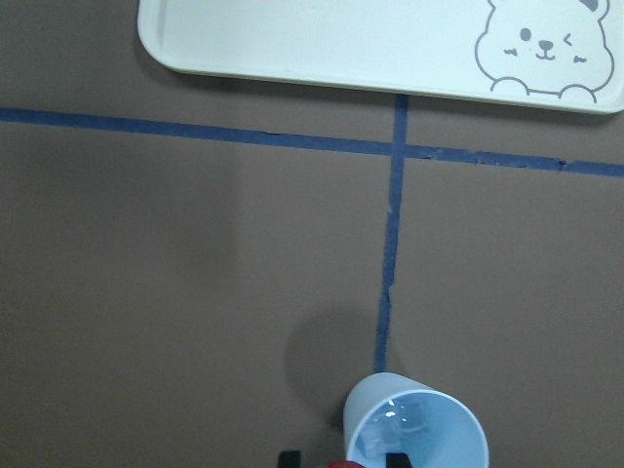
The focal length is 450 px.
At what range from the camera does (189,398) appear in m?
0.313

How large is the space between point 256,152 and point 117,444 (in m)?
0.223

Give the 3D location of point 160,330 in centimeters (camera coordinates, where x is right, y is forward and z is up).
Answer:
(-10.5, 31.5, -6.5)

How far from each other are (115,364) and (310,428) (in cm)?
14.2

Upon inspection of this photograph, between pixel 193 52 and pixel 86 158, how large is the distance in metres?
0.107

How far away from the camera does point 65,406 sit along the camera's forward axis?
0.307m

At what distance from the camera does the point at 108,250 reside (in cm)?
31.5

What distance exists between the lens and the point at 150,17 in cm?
32.2

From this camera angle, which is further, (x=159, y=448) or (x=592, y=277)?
(x=592, y=277)

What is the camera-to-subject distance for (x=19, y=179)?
0.313 metres

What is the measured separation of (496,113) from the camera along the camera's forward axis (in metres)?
0.343

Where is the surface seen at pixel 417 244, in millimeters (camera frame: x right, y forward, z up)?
(77, 332, -6)

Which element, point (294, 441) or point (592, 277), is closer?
point (294, 441)

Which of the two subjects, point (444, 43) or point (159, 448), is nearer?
point (159, 448)

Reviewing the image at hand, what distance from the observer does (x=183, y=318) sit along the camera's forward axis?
31.6cm

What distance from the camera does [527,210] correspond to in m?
0.340

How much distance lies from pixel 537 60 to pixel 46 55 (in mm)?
362

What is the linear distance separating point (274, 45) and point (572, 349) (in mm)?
315

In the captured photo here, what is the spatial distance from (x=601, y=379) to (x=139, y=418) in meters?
0.335

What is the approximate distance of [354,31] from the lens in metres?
0.336

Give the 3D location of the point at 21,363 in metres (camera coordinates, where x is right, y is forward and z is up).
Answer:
(-0.197, 0.306, -0.086)
